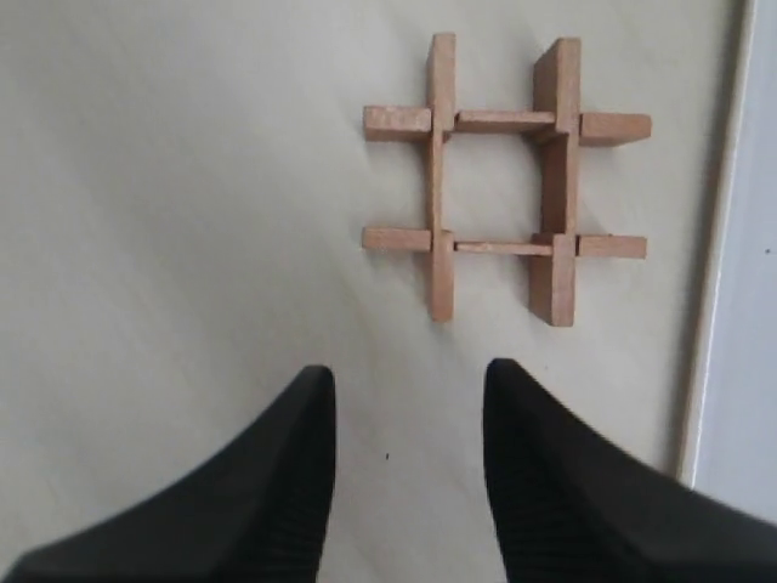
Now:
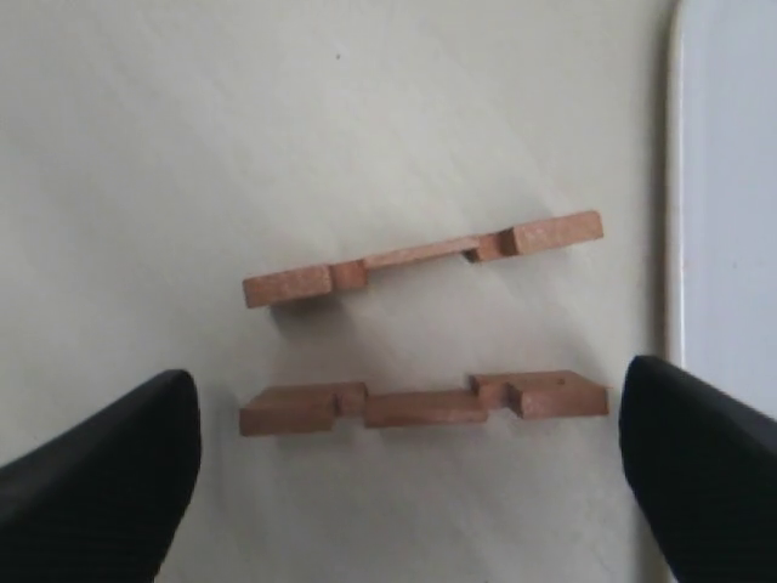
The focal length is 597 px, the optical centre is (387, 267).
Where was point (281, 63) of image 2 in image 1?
out of view
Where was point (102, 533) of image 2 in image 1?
on the gripper
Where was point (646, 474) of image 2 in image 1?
on the gripper
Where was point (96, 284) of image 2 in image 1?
[264, 125]
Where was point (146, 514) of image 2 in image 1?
on the gripper
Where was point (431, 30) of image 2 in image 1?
out of view
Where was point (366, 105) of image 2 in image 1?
out of view
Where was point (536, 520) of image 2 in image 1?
[586, 347]
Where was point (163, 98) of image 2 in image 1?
out of view
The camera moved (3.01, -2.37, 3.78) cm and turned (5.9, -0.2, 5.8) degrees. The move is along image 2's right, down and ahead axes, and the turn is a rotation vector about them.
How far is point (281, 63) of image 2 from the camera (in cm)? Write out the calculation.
Match in image 1: out of view, so can't triangulate
Estimated depth ≈ 14.6 cm
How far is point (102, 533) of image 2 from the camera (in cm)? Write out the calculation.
Match in image 1: it moves with the camera, so can't triangulate
Estimated depth ≈ 8.6 cm
